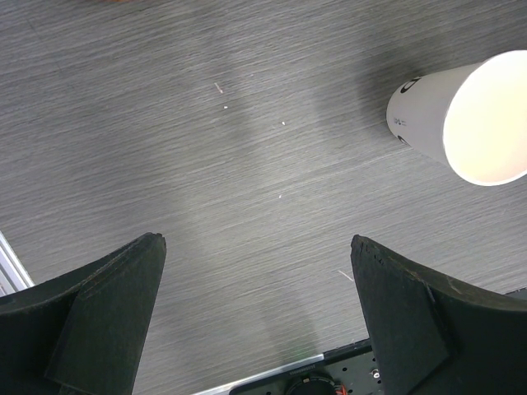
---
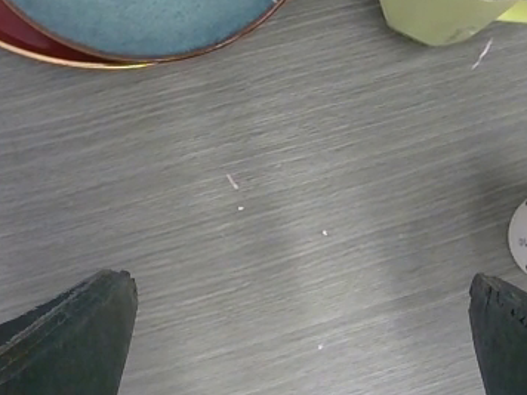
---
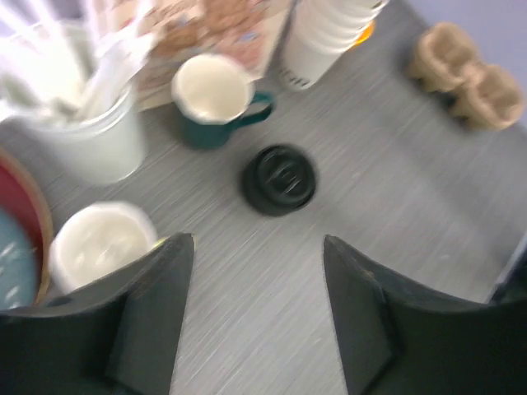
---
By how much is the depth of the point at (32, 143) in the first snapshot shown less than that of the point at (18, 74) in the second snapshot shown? 8.5 centimeters.
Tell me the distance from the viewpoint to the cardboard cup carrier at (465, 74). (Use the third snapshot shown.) Approx. 54.0 centimeters.
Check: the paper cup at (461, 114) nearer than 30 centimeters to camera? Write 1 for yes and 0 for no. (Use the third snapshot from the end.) 1
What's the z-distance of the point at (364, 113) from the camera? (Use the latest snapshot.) Approx. 53.9 centimeters.
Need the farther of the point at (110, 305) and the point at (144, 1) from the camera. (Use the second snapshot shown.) The point at (144, 1).
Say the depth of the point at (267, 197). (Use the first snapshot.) Approx. 32.9 centimeters.
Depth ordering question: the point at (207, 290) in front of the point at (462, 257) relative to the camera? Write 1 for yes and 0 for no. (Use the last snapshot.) 1
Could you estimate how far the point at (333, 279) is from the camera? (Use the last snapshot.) Approx. 12.5 centimeters.
